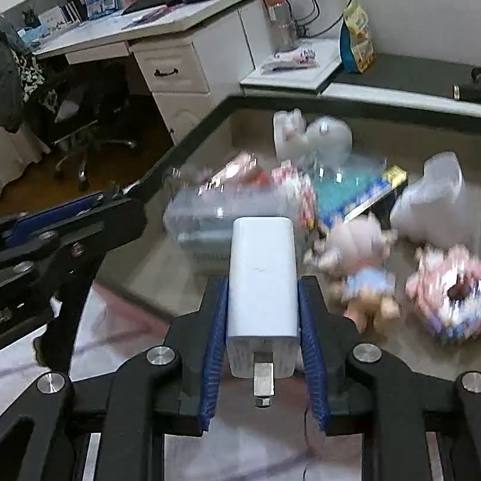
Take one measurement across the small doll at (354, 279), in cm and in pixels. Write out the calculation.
Real size ≈ 4.5 cm
Edge pixels: (333, 296), (389, 253)
Size in the image = sqrt((389 - 333)^2 + (296 - 253)^2) = 71 px
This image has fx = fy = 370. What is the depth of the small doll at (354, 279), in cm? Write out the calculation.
Depth = focal length * real size / size in the image = 370 * 4.5 / 71 = 23.5 cm
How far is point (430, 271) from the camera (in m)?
0.199
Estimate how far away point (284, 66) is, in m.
1.203
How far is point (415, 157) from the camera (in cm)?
30.5
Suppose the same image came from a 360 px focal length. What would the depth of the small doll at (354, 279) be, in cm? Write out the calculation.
Depth = focal length * real size / size in the image = 360 * 4.5 / 71 = 22.8 cm
